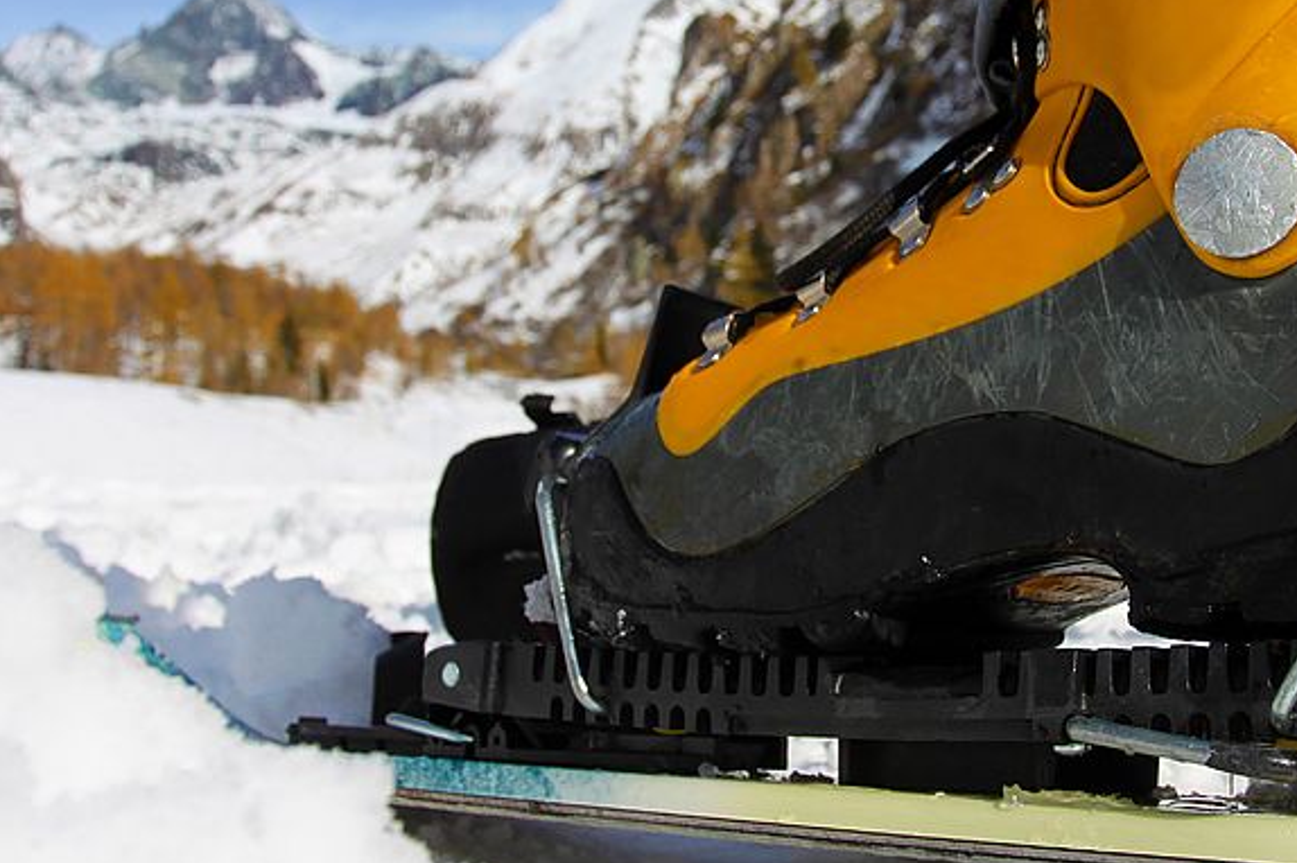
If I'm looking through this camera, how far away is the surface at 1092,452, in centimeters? 52.0
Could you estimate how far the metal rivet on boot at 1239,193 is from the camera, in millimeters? 504
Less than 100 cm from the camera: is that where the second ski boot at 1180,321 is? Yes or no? yes
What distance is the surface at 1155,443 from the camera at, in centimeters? 51.3
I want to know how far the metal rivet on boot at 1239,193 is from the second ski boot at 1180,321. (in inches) 1.3
